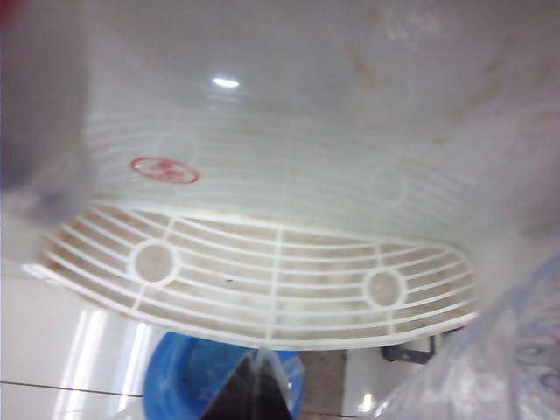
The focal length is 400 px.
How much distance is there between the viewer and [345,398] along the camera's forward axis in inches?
27.78

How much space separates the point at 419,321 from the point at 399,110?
0.492 ft

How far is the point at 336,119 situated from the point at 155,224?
13.0cm

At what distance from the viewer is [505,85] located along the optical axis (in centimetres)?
8.8

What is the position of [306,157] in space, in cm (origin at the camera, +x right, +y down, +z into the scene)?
(0.7, -1.9, 13.6)

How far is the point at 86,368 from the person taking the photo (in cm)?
67.6

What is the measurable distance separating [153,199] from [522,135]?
0.162 metres

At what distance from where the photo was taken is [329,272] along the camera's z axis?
0.217 metres

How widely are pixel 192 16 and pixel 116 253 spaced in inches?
5.94

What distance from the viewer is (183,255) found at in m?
0.205

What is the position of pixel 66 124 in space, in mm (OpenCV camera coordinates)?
(-72, -28, 130)

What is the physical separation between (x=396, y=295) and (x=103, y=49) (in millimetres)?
183

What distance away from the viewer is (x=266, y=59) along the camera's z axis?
8.8cm

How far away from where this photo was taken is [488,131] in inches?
4.23

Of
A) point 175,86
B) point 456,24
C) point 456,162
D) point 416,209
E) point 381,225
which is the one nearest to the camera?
point 456,24

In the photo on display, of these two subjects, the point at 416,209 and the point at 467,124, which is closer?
the point at 467,124

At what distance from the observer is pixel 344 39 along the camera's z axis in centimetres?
8.0

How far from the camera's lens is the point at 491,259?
0.690ft

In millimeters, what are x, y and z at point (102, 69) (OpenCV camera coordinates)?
(-46, -35, 100)

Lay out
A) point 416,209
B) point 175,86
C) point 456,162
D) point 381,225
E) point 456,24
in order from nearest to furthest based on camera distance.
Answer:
point 456,24, point 175,86, point 456,162, point 416,209, point 381,225

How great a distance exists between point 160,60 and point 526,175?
0.383 ft

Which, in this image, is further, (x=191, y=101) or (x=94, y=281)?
(x=94, y=281)

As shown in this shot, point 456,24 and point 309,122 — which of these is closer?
point 456,24
